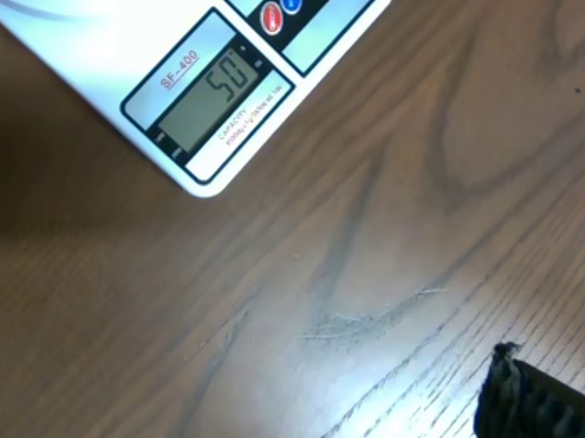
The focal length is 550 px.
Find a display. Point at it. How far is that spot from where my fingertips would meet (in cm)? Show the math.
Where the fingertips would meet: pixel (224, 389), depth ≈ 9.5 cm
Display: pixel (218, 89), depth ≈ 26.2 cm
Forward = object depth - fingertip depth = 26.2 - 9.5 = 16.7 cm
Right of the fingertips ≈ -0.4 cm
Down from the fingertips ≈ -8.5 cm
Total distance = √(forward² + right² + down²) = √(16.7² + (-0.4)² + (-8.5)²) = 18.7 cm
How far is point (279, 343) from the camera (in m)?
0.271
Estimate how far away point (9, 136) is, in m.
0.270
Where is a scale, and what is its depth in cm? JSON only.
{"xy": [193, 29], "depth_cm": 26.0}
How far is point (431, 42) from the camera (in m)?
0.293
